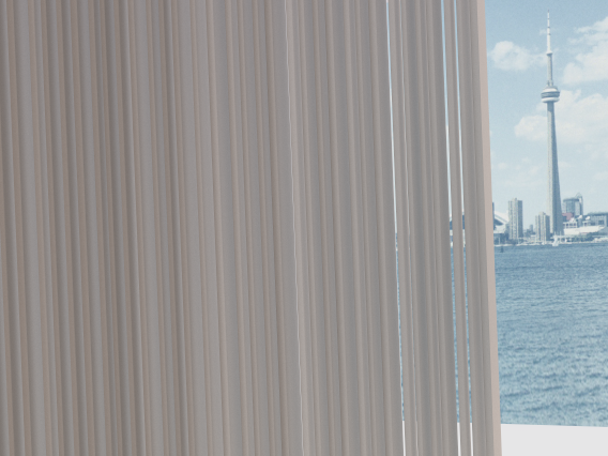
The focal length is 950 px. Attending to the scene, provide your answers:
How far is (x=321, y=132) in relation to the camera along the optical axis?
1.91 metres

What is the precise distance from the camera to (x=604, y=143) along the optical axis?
98.5 ft

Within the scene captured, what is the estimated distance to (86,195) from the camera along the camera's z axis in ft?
6.17

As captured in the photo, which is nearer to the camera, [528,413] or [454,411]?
[454,411]

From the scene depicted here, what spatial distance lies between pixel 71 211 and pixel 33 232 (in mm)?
87

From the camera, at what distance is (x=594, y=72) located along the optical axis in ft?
99.1

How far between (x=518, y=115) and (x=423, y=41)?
99.6ft

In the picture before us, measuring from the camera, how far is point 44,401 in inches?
73.2

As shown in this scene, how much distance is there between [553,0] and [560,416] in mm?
13703

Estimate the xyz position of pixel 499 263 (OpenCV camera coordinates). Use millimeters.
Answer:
(6572, 1203, 31519)

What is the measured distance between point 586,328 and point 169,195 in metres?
30.0

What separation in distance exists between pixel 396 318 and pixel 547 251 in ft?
98.1

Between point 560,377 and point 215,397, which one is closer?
point 215,397

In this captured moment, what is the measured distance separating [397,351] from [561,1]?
101 ft

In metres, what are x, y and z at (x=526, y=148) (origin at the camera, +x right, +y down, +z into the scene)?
(7.38, -2.66, 31.18)

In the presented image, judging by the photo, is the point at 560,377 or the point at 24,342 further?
the point at 560,377

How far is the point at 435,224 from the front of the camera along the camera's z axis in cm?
192

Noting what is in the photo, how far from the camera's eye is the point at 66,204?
1.88m

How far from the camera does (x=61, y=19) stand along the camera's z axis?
188cm

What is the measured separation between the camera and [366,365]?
6.30 feet

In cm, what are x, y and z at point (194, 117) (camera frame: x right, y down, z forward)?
(-21, -22, 190)
